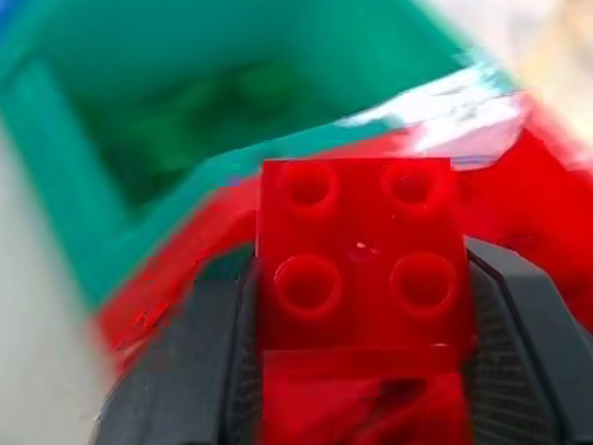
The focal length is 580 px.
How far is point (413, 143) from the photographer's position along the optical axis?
0.646ft

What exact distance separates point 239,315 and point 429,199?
0.036m

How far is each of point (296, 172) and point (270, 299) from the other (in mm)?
21

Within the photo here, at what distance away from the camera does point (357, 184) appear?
91 mm

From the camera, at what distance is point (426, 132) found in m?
0.203

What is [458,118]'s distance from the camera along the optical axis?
0.698 ft

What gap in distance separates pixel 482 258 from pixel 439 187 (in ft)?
0.046

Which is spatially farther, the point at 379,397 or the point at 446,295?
the point at 379,397

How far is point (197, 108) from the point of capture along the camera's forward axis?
0.873ft

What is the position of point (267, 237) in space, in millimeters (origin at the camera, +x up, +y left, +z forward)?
(-2, 4, 89)

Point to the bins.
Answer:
(233, 51)

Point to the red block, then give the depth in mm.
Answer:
[362, 245], 87 mm

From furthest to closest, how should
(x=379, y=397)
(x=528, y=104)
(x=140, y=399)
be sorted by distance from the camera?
1. (x=528, y=104)
2. (x=379, y=397)
3. (x=140, y=399)

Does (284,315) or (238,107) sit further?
(238,107)

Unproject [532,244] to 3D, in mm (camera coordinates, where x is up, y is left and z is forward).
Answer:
(-9, -96, 230)

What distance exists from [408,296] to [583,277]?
0.170 m

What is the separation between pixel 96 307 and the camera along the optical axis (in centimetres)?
18.3

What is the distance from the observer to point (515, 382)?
0.215ft

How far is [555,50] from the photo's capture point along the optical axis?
1.207 feet
